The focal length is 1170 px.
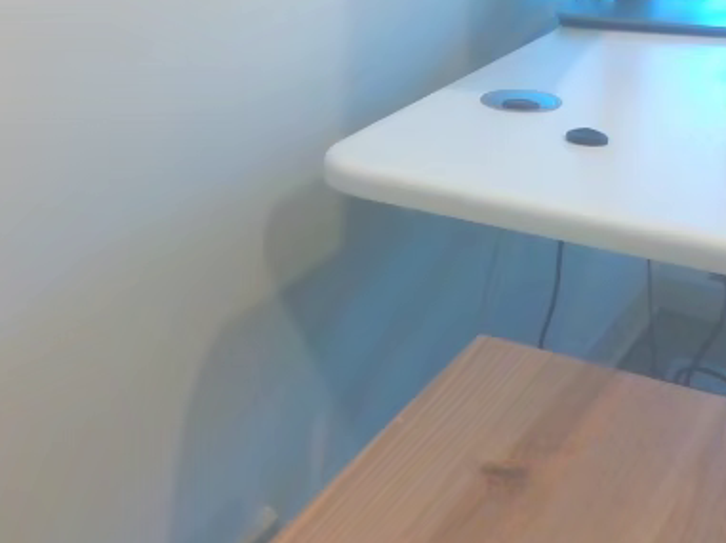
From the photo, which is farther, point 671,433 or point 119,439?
point 119,439

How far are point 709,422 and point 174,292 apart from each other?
0.463 meters

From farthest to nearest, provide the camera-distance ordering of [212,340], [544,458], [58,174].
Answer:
[212,340]
[58,174]
[544,458]

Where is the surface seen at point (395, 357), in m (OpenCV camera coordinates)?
(0.036, 0.096, 1.308)

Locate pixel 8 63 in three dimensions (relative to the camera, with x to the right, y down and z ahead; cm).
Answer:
(-20.8, -12.2, 69.1)

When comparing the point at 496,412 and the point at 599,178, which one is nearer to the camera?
the point at 496,412

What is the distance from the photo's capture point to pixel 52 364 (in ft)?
2.582

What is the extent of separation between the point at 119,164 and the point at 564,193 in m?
0.306

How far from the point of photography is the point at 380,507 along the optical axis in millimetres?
487

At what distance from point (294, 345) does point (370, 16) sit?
1.029 feet

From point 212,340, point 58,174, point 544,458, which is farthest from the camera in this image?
point 212,340

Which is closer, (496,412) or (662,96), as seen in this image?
(496,412)

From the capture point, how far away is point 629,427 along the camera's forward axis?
0.549 m

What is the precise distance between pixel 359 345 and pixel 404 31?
32.3 centimetres

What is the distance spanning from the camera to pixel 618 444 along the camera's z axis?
535 mm

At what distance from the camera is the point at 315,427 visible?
3.827 ft

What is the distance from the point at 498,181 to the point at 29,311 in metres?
0.329

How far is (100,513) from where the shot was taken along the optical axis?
87.3 centimetres

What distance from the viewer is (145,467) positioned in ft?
2.999

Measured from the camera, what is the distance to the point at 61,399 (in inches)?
31.62

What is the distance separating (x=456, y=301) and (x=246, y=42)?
609mm

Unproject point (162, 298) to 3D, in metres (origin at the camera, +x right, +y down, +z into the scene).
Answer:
(-0.152, 0.020, 0.886)

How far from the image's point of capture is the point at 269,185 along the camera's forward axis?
0.988 meters
